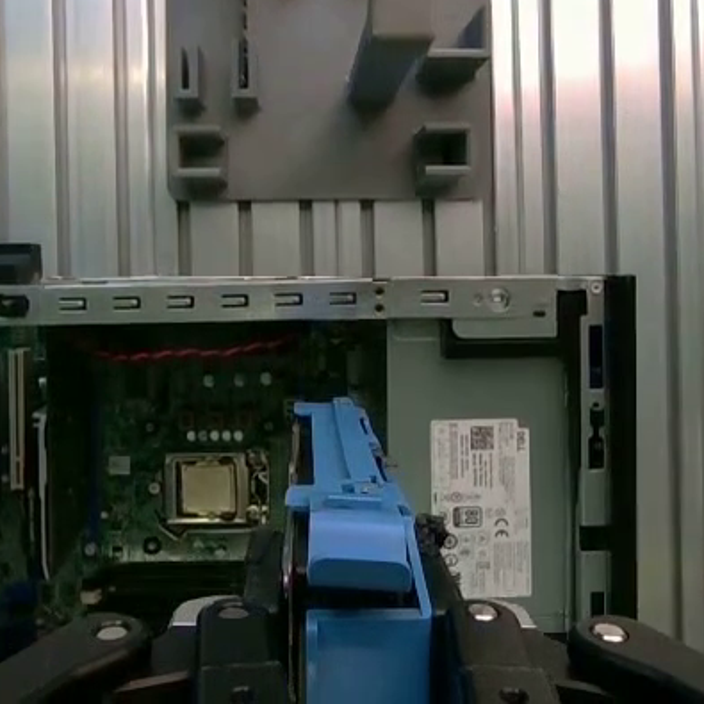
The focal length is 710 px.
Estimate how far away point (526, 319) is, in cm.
29.0
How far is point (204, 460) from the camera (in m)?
0.440
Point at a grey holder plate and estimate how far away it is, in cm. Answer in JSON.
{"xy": [355, 90], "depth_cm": 43.1}
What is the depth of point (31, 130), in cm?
45.6
